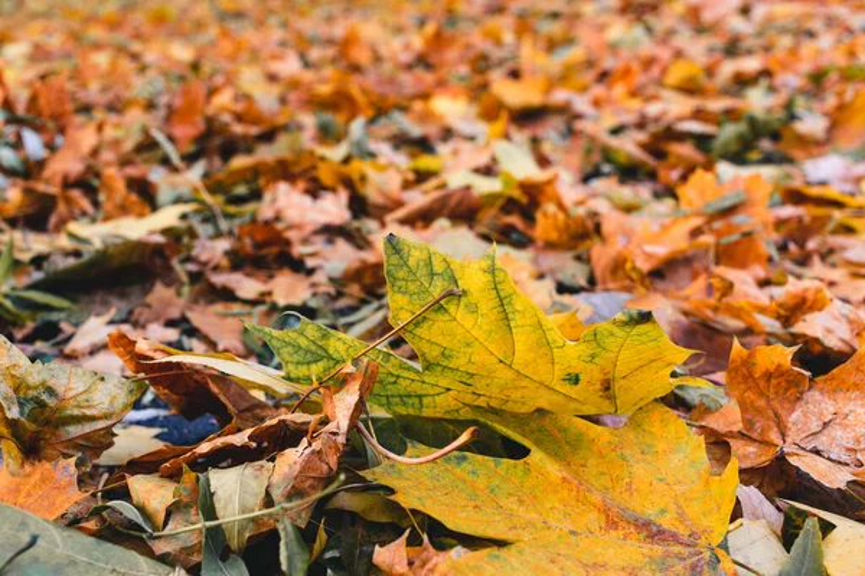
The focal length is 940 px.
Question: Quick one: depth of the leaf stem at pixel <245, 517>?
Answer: 27.3 cm

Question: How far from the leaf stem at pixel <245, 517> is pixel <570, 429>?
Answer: 10.6 cm

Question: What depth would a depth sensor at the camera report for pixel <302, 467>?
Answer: 28.7 cm

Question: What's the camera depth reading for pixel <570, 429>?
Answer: 30.6 cm

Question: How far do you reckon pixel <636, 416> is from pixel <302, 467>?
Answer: 10.8 cm

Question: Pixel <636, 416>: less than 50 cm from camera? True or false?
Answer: true

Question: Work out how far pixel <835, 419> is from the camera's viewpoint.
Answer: 32.5 cm

